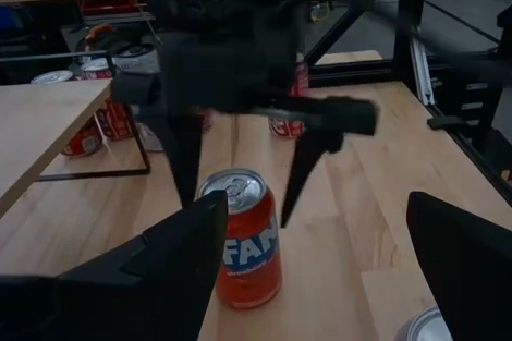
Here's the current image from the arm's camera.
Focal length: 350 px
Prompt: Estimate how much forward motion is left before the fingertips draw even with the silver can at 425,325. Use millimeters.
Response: 43 mm from the fingertips.

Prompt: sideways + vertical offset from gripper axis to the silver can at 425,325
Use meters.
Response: The gripper should go 0.060 m to the right and 0.093 m down.

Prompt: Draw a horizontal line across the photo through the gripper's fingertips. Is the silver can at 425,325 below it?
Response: Yes.

